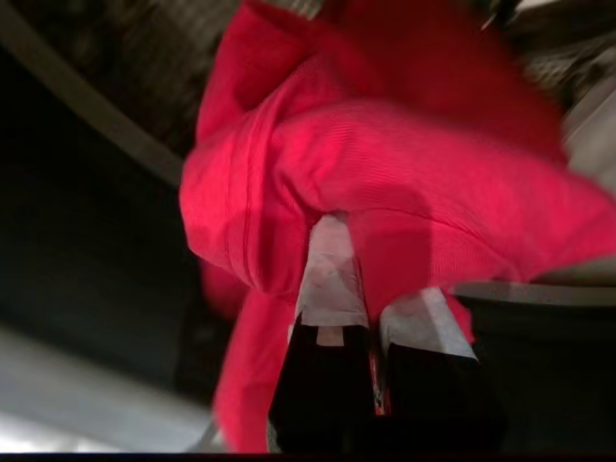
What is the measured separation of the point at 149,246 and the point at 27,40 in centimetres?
9.4

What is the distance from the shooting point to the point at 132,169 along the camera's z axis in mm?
180

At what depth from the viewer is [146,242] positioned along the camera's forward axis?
17.7 cm

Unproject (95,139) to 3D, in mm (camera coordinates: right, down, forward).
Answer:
(-88, -38, 177)

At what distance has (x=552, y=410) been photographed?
6.77 inches

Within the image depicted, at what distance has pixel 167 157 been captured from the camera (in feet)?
0.61

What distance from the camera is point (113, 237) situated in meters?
0.17

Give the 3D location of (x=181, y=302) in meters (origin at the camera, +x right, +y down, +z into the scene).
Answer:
(-0.054, 0.030, 0.179)

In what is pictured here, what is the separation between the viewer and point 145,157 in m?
0.18

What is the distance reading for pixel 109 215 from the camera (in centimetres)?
17.4

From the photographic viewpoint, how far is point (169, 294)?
177mm

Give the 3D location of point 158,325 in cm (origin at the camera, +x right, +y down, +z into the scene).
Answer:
(-6.2, 3.9, 17.5)

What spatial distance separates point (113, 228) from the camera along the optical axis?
0.568 feet

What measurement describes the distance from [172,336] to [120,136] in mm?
88

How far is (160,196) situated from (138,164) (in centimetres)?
1.6
